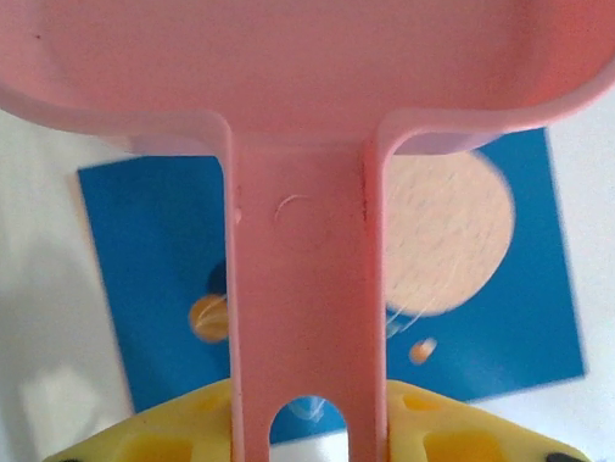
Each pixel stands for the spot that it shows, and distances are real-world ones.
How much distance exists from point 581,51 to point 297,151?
0.066m

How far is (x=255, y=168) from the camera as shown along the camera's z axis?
79 mm

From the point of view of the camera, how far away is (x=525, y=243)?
0.639 m

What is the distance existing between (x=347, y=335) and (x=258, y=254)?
0.020 metres

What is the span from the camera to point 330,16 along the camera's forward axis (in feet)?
0.382

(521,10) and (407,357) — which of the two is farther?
(407,357)

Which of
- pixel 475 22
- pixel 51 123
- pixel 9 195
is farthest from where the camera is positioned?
pixel 9 195

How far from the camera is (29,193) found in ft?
2.031

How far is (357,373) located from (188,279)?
582 millimetres

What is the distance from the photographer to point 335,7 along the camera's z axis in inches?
4.60

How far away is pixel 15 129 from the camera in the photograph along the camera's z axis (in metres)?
0.613

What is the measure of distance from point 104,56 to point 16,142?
607 mm

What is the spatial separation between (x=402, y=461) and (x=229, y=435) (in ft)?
0.086

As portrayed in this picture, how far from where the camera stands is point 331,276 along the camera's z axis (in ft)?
0.261

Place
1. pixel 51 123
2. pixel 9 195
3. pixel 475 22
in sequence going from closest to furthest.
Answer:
pixel 51 123, pixel 475 22, pixel 9 195

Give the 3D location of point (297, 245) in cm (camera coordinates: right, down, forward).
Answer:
(-0.2, 0.2, 8.0)

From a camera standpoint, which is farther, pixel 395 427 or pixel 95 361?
pixel 95 361

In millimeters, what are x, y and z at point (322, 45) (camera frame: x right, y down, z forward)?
(4, -45, 115)

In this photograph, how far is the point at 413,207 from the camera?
0.634m

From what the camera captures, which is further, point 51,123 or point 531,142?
point 531,142

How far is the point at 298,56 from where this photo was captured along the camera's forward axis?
115mm

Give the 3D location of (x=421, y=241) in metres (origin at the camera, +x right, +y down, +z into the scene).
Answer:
(0.152, 0.014, 0.637)
